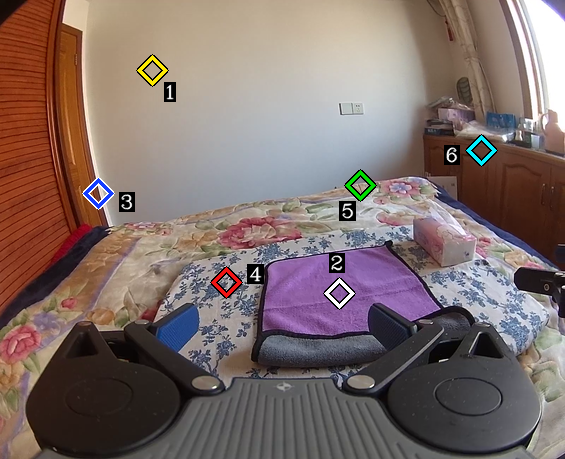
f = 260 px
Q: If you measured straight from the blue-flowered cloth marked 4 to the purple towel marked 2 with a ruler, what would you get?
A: approx 9.1 in
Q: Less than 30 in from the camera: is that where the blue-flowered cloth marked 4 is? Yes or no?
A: yes
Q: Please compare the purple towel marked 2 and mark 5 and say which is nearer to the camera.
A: The purple towel marked 2 is closer.
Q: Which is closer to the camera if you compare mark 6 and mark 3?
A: Mark 6 sits closer.
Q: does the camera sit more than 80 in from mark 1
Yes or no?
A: no
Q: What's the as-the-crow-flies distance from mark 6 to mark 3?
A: About 99.4 in.
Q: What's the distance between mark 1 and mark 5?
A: Approximately 61.3 in.
